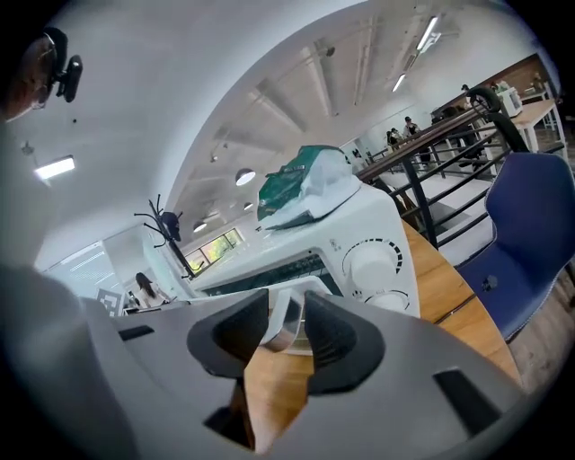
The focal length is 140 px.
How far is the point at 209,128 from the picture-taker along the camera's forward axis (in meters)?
1.04

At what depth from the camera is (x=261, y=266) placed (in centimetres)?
15.5

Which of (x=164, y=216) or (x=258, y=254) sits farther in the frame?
(x=164, y=216)

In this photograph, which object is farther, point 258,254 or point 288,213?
point 258,254

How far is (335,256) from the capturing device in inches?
4.57

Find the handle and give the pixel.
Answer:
(278, 331)

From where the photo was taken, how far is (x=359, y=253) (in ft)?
0.34

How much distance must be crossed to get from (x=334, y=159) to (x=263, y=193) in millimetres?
136

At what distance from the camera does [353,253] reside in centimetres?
10.7

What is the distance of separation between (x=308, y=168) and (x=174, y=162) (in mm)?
1935

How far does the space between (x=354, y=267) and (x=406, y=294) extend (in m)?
0.07

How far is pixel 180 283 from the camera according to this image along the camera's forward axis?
0.91 meters

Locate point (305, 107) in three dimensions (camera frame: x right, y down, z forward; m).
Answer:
(0.527, -3.863, 3.542)

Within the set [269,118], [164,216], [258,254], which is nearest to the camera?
[258,254]

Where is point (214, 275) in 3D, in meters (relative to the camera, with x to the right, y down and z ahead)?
(-0.131, 0.086, 0.214)

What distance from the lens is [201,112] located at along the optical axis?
2.978 ft

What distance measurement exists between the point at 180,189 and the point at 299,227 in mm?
2177

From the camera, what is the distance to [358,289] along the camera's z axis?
0.387 ft
